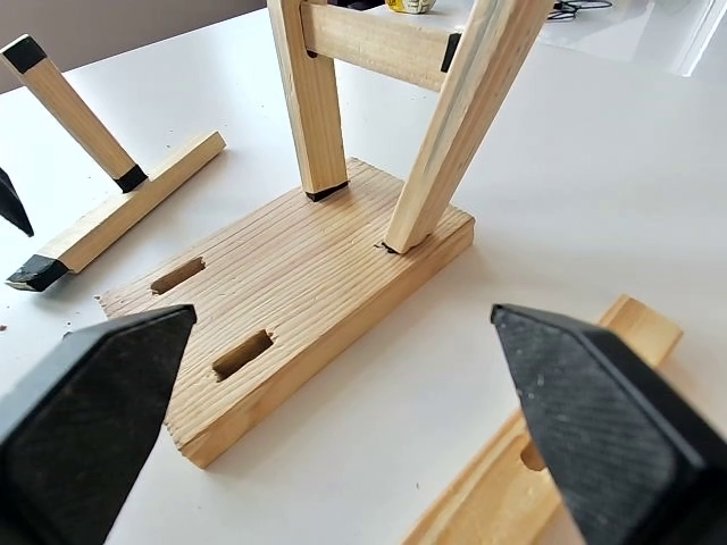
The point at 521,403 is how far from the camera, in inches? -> That's 3.2 inches.
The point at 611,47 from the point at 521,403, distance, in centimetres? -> They're about 61.5 centimetres apart.
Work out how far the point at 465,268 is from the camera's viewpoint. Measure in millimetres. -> Somewhere near 249 millimetres.
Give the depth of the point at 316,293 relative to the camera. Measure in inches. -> It's 8.4 inches away.
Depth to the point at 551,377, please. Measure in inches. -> It's about 2.8 inches away.
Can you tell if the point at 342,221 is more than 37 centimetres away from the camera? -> No
